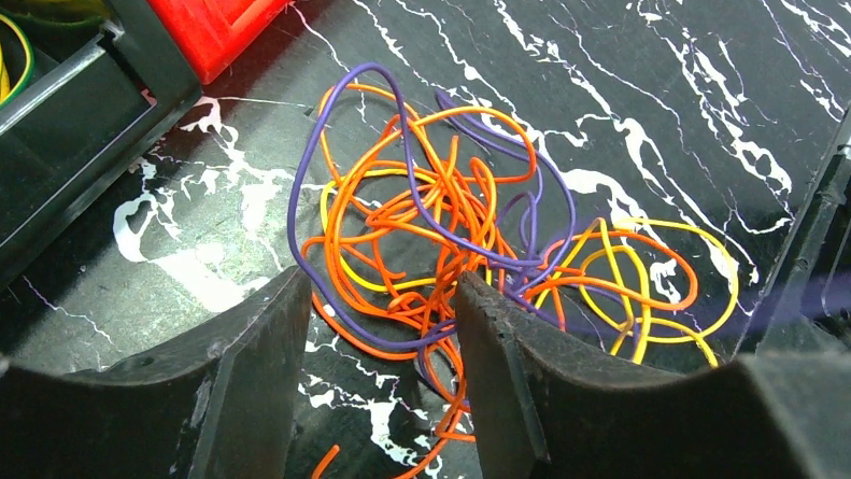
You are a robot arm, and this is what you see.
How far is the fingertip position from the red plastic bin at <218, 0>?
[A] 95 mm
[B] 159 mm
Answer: [A]
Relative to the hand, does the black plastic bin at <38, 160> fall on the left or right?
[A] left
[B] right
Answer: [A]
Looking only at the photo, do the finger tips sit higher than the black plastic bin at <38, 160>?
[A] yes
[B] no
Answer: [B]
